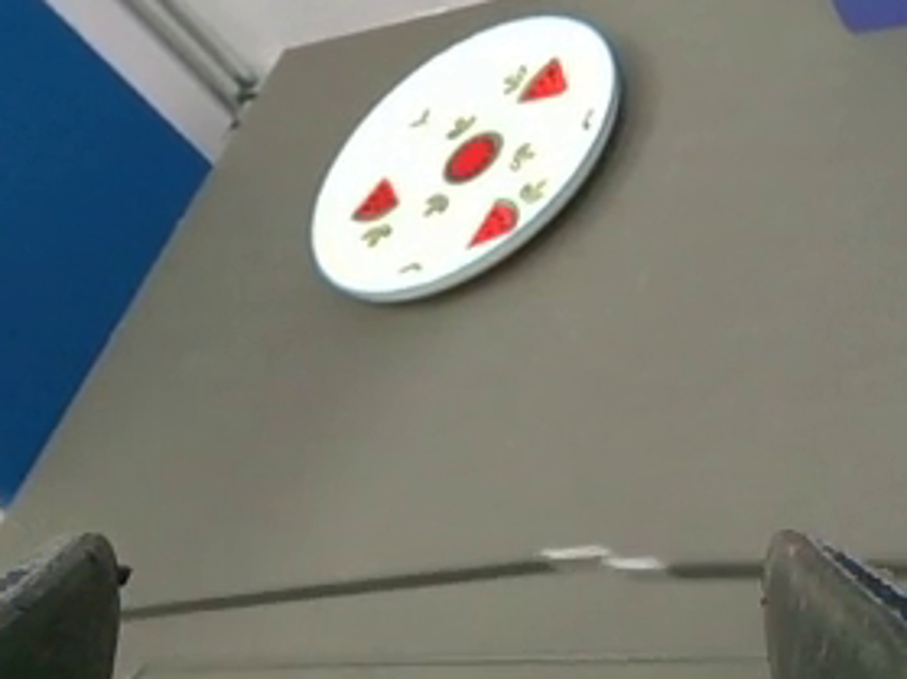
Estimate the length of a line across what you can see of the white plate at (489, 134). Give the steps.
Actual size ≈ 20.3 cm
Opposite edges: (341, 287), (596, 32)
Apparent size = √((596 - 341)² + (287 - 32)²) = 361 px
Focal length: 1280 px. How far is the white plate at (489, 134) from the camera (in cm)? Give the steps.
Depth = focal length × actual size / apparent size = 1280 × 20.3 / 361 = 72.0 cm
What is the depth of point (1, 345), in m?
0.82
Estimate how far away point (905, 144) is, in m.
0.56
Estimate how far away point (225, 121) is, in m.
1.01
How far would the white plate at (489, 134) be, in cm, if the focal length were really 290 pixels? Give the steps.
Depth = focal length × actual size / apparent size = 290 × 20.3 / 361 = 16.3 cm
